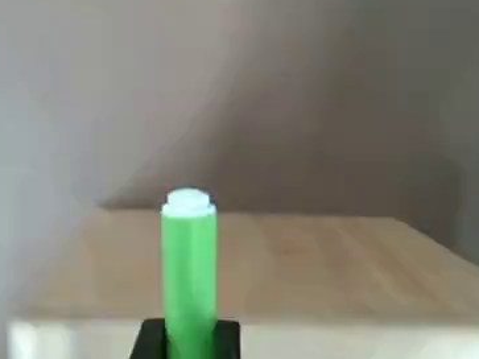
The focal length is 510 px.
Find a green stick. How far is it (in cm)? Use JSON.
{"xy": [189, 221], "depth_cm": 13.5}
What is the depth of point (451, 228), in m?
0.46
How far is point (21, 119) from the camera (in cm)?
41.2
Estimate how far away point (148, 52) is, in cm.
41.0
